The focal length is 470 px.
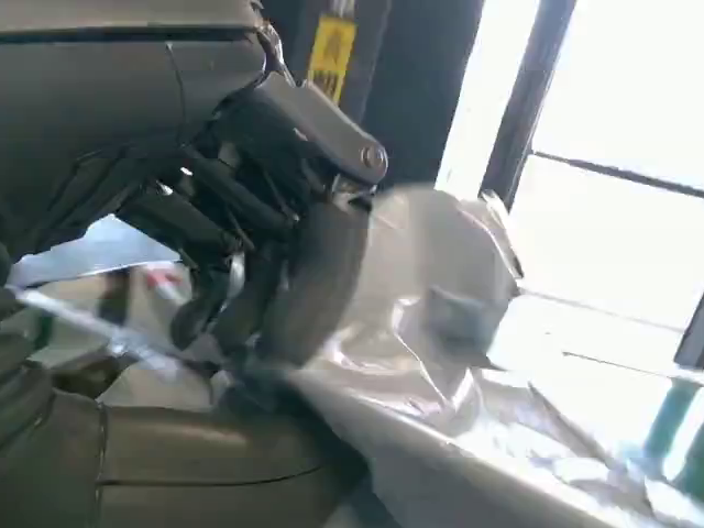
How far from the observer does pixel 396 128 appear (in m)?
0.24

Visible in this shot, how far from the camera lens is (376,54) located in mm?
231

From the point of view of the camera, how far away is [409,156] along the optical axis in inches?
9.39

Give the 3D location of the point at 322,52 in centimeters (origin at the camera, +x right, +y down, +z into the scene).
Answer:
(-1.5, -10.6, 23.5)

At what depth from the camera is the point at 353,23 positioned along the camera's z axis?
9.04 inches

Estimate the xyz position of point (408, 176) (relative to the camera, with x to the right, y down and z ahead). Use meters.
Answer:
(0.029, -0.044, 0.241)

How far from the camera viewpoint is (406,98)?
233 millimetres

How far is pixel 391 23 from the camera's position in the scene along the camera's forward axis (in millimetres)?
227

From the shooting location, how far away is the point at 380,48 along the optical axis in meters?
0.23

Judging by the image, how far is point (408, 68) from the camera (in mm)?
230
